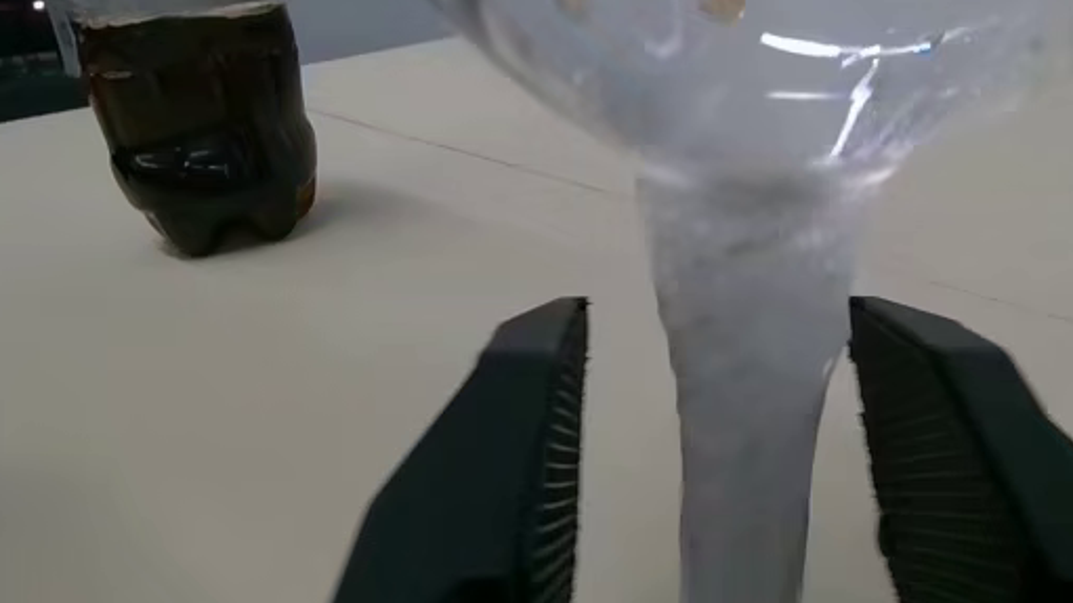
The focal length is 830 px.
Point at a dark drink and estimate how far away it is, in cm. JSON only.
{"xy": [194, 93], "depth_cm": 27.1}
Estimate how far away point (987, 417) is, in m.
0.07
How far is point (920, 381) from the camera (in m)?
0.08
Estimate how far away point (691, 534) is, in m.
0.09
